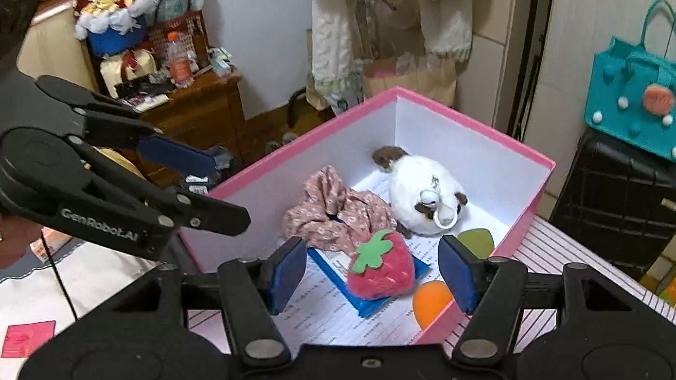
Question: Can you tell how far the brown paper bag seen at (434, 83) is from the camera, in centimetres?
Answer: 118.7 cm

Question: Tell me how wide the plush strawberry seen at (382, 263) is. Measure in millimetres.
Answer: 55 mm

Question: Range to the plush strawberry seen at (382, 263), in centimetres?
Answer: 29.8 cm

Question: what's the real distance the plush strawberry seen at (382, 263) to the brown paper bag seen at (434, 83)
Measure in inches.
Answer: 38.5 in

